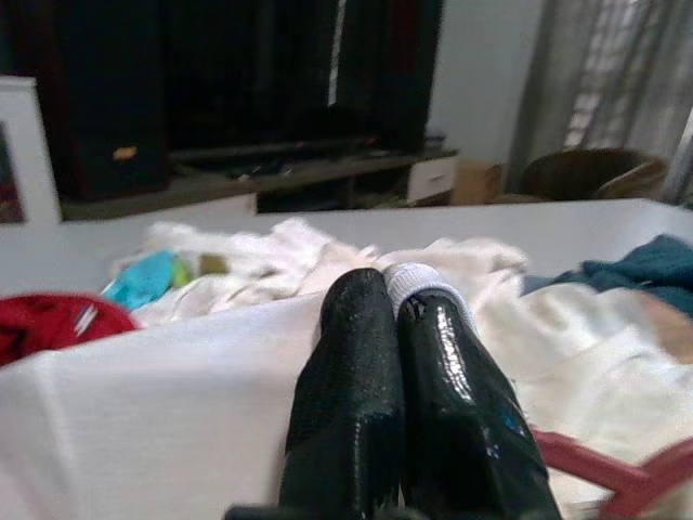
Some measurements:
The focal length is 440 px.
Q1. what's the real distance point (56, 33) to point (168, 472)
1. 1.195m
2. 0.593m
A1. 1

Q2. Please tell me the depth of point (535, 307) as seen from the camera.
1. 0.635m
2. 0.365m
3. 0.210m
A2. 2

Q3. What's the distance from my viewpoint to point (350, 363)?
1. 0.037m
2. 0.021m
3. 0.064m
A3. 3

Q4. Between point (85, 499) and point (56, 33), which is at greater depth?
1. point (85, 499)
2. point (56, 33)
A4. 2

